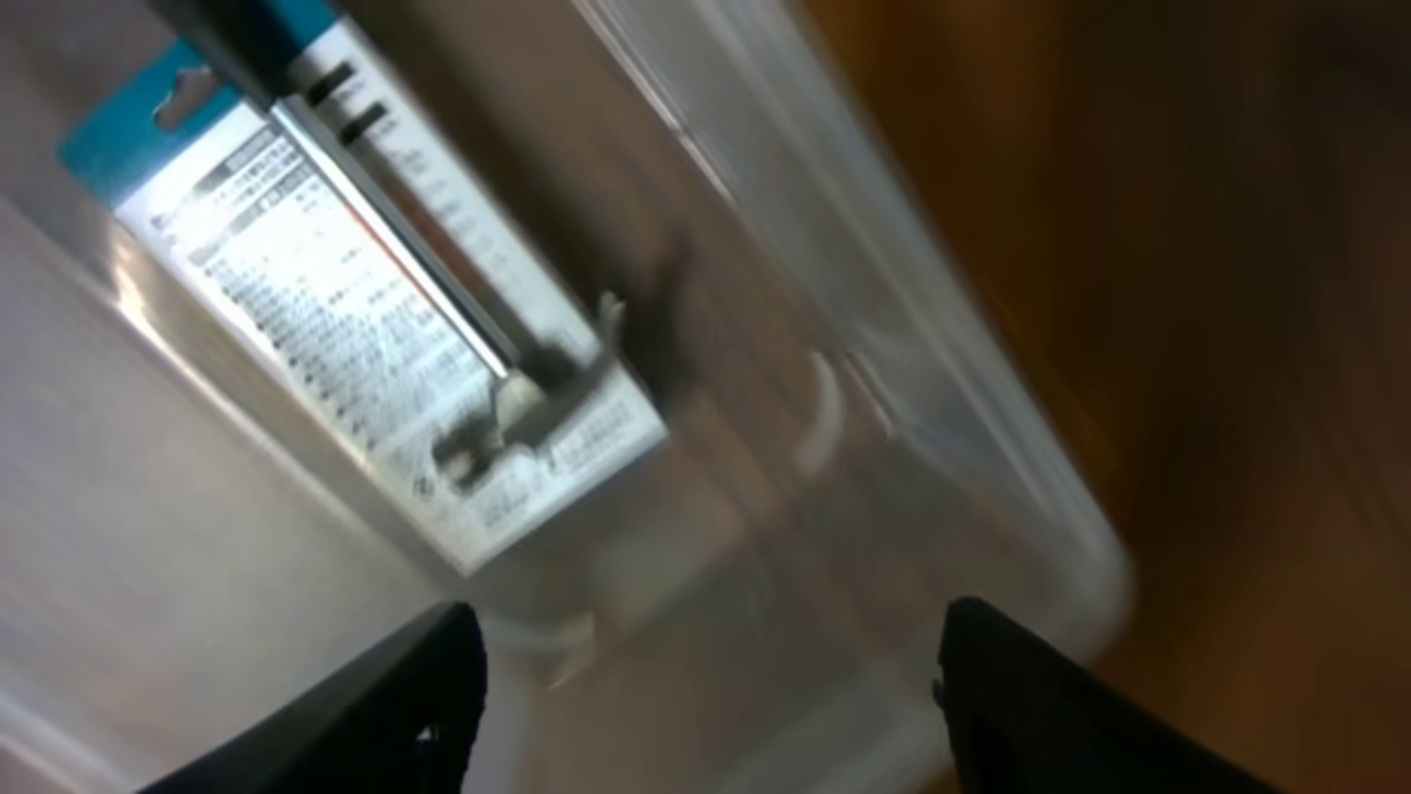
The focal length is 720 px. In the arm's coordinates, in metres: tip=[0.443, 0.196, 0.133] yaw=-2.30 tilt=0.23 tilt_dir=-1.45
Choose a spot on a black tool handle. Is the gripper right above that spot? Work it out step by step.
Black tool handle: at (232, 31)
Spot straight below the gripper: (638, 414)
Gap right in the picture ≈ -0.093 m
Gap up in the picture ≈ 0.097 m
Picture right, in the arm's axes = (cos(yaw), sin(yaw)) = (cos(-2.30), sin(-2.30)) = (-0.666, -0.746)
Picture up, in the arm's axes = (-sin(yaw), cos(yaw)) = (0.746, -0.666)
Move = gap right × picture right + gap up × picture up = -0.093 × (-0.666, -0.746) + 0.097 × (0.746, -0.666) = (0.134, 0.005) m
New position = tip + move = (0.443, 0.196) + (0.134, 0.005) = (0.577, 0.201) m
Distance to move = √(0.134² + 0.005²) = 0.134 m
Lined up (within 0.02 m)? 0.134 ≥ 0.02, so no
